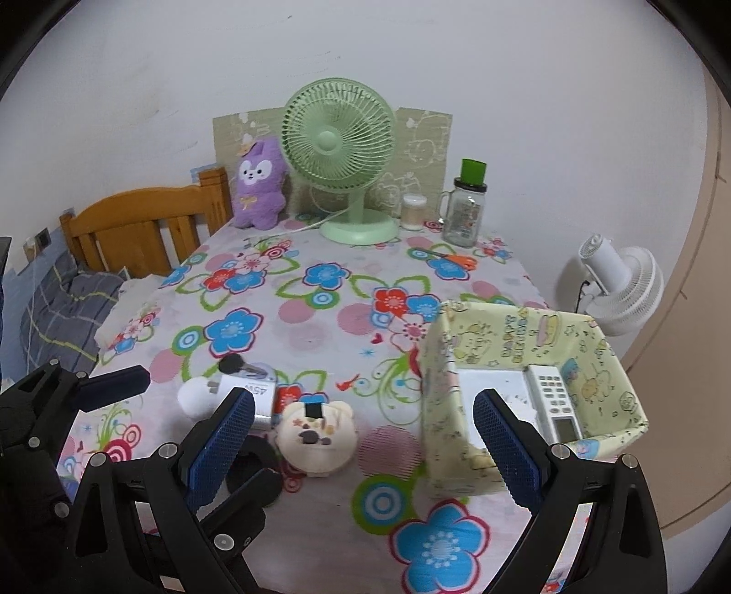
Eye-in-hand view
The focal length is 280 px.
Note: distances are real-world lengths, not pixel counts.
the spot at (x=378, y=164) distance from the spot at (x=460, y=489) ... 45.8 centimetres
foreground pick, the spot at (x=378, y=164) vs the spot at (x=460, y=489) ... the spot at (x=460, y=489)
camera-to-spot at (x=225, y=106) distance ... 50.5 centimetres
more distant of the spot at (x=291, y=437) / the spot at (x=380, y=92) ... the spot at (x=380, y=92)
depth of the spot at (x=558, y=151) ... 50.5 centimetres
